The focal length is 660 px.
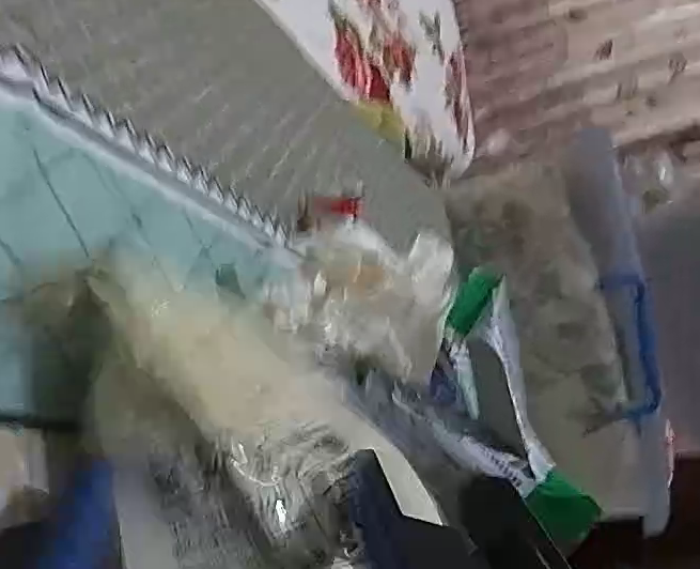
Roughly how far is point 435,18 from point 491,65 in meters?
0.223

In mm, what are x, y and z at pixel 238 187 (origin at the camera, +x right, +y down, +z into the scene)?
(-43, -38, 255)

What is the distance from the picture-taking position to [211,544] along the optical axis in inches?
4.35

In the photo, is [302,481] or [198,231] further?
[198,231]

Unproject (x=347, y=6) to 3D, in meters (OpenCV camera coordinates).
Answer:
(0.007, -0.330, 0.737)

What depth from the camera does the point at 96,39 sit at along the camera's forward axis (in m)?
0.188

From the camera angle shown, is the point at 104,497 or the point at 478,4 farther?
the point at 478,4

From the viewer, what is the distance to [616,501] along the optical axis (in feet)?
2.299

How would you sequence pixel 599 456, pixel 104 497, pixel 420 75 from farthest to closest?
pixel 420 75 → pixel 599 456 → pixel 104 497

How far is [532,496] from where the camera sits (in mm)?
190

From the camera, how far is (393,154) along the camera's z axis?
524 millimetres

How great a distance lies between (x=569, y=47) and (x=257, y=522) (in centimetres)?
137.2

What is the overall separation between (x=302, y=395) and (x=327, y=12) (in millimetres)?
612

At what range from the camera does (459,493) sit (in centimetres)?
18.0

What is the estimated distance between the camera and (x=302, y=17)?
1.925 feet

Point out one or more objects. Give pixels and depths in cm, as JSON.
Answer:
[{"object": "crinkly white wrapper", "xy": [204, 455], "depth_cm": 11.9}]

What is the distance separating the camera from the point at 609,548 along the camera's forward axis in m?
1.418

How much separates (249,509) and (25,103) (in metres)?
0.116
